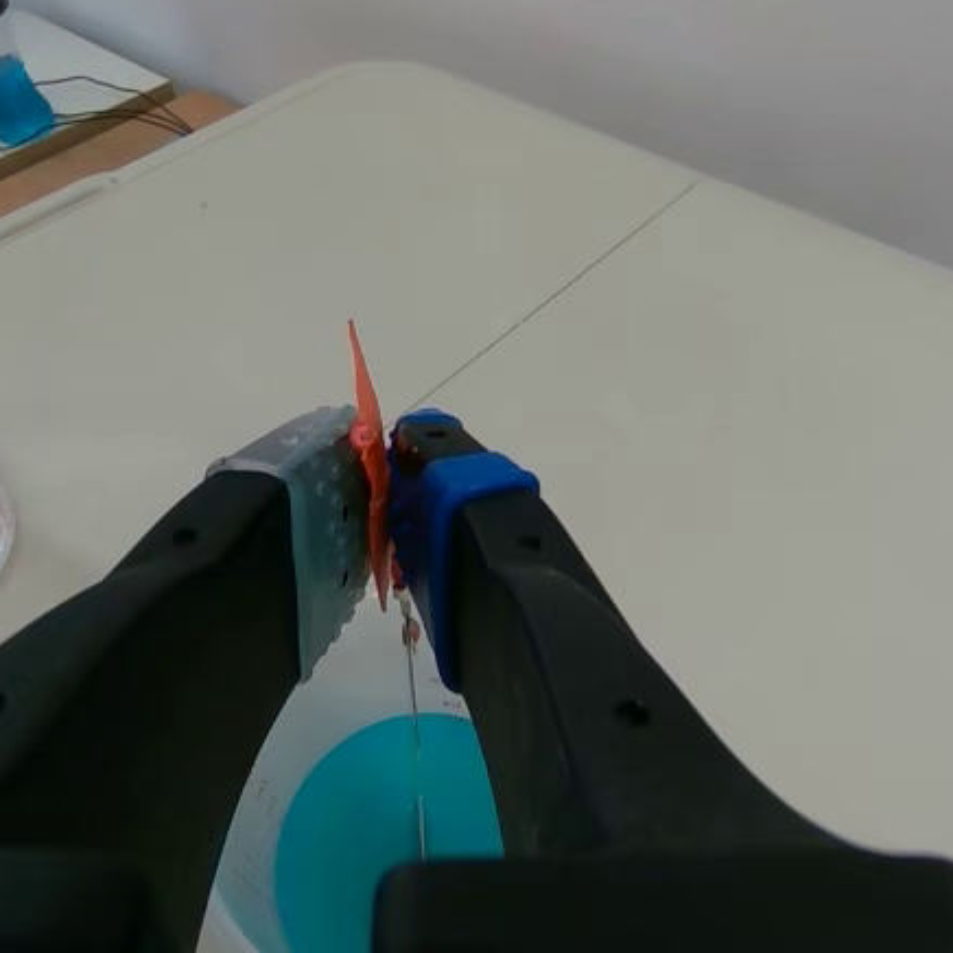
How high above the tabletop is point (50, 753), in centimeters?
21.2cm
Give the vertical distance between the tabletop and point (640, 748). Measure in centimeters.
21.2cm
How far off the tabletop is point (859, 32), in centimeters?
4.2cm
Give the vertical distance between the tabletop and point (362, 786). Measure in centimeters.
2.7cm
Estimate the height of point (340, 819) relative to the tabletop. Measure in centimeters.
2.4cm
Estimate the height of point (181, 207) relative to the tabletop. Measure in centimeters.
0.0cm
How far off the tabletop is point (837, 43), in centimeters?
3.2cm
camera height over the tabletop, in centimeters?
27.4cm
